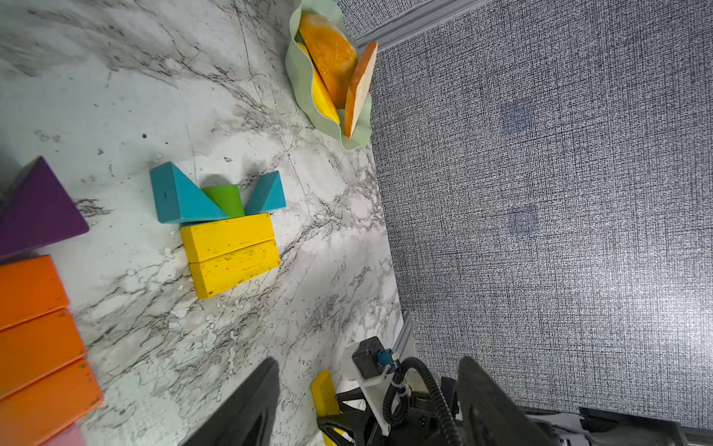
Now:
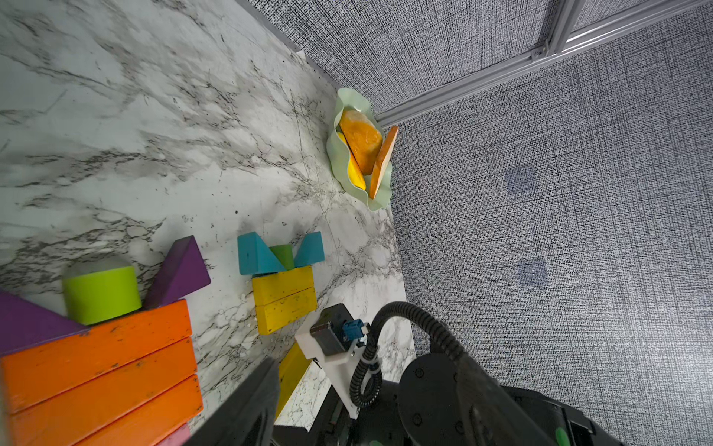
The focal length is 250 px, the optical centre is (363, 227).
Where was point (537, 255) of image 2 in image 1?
[529, 201]
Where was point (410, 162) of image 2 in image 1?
[394, 100]
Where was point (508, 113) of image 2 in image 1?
[508, 35]
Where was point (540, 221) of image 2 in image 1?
[536, 164]
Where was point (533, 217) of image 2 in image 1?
[528, 159]
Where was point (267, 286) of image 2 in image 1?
[203, 238]
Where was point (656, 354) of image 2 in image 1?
[639, 296]
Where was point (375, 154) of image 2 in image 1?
[348, 76]
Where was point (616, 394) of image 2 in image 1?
[596, 336]
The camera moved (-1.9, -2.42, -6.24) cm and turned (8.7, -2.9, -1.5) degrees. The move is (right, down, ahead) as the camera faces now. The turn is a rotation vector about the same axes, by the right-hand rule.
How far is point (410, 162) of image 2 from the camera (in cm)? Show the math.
In image 1: (394, 100)
Lens distortion: small, but non-square pixels can throw off triangulation
Depth ≈ 75.1 cm
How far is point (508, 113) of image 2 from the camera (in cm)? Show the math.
In image 1: (508, 35)
Lens distortion: small, but non-square pixels can throw off triangulation
Depth ≈ 64.1 cm
